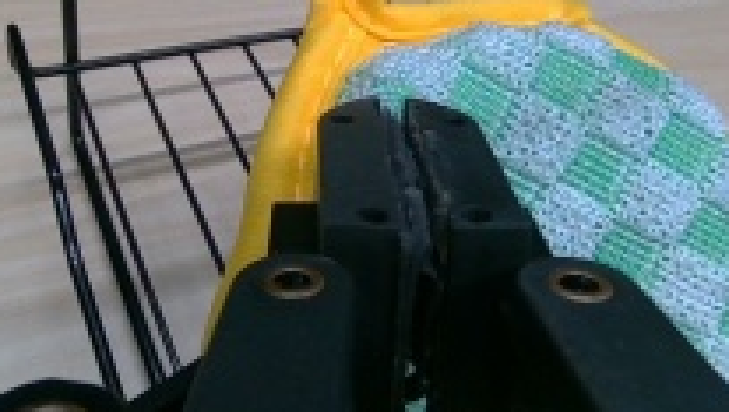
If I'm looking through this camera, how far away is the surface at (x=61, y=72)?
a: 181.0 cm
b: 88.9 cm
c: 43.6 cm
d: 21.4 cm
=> d
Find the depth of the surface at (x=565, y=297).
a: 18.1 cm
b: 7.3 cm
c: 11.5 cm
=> b
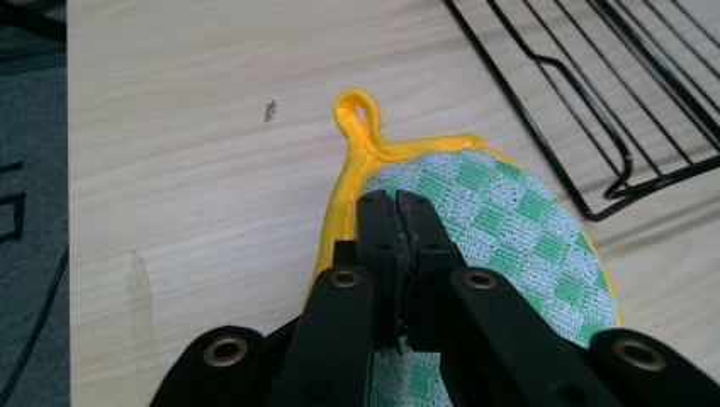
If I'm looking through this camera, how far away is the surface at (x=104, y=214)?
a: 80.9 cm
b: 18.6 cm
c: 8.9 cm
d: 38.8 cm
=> b
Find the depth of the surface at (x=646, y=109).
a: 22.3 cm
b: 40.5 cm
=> a
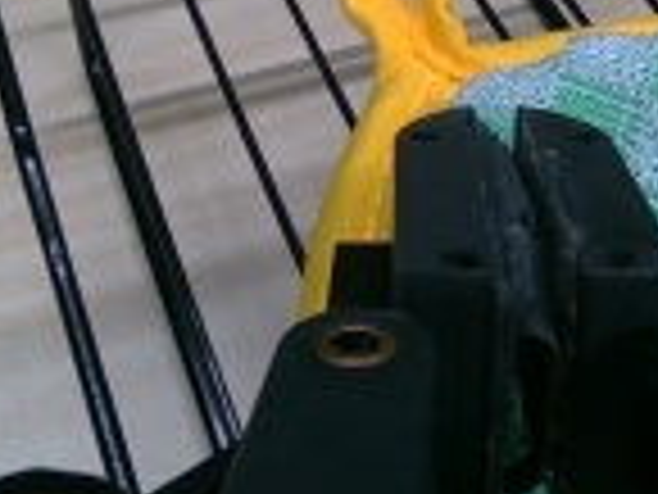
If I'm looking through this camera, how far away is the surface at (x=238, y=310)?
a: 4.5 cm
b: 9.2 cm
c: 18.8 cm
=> c
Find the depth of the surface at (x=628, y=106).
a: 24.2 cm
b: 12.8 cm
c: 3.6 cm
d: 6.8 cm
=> b
